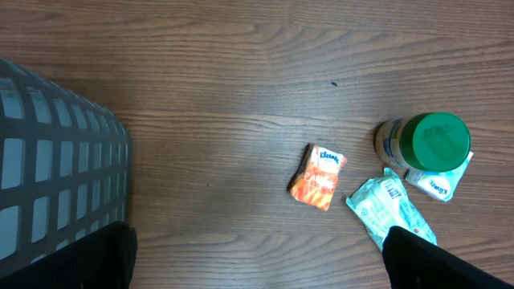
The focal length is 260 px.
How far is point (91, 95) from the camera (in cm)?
34.5
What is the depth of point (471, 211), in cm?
36.7
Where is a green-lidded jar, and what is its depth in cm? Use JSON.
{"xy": [423, 140], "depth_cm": 27.7}
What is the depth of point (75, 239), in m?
0.212
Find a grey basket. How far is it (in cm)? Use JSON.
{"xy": [65, 140], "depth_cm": 19.1}
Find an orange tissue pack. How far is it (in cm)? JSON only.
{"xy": [316, 177], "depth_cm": 32.6}
